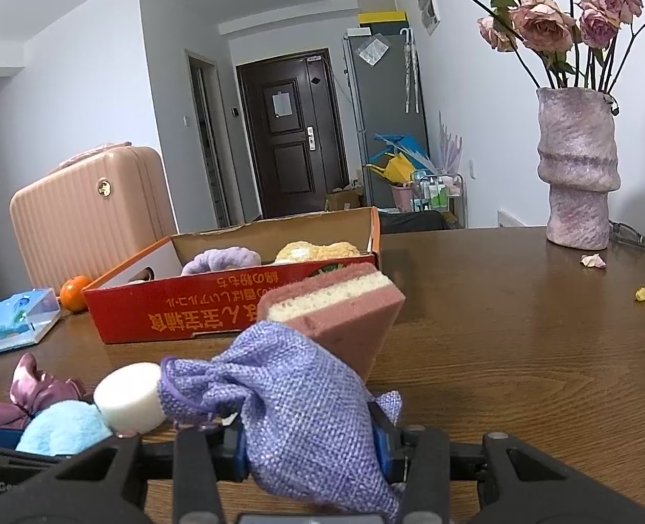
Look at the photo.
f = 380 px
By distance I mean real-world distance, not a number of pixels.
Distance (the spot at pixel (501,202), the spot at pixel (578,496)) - 1552 millimetres.
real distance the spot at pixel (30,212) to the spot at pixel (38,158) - 3062 millimetres.
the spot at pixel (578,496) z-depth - 49 millimetres.
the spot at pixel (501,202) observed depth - 1415 millimetres.
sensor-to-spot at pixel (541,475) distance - 65 millimetres.
